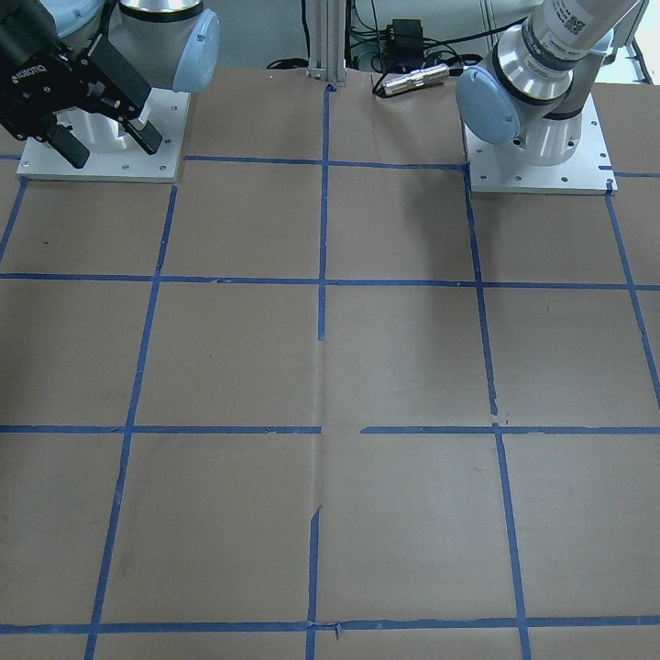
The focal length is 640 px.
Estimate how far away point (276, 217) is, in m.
1.029
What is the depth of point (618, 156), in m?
1.134
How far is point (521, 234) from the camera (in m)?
1.037
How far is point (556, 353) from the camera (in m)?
0.931
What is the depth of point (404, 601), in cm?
75.0
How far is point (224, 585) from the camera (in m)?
0.751
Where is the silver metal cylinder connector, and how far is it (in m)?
(434, 75), 1.199 m
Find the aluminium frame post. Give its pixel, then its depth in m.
(326, 17), 1.088 m
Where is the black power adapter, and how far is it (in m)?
(407, 34), 2.275 m
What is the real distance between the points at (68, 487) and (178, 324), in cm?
26.1
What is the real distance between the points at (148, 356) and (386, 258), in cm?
38.2
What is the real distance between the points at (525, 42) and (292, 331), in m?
0.496
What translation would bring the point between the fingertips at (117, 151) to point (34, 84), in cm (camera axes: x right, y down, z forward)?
-3.9, -3.3, -7.0
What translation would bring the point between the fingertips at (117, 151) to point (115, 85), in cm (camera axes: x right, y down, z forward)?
3.4, -2.5, -9.0
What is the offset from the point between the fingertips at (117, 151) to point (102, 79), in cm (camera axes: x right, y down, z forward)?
2.5, -2.8, -9.4
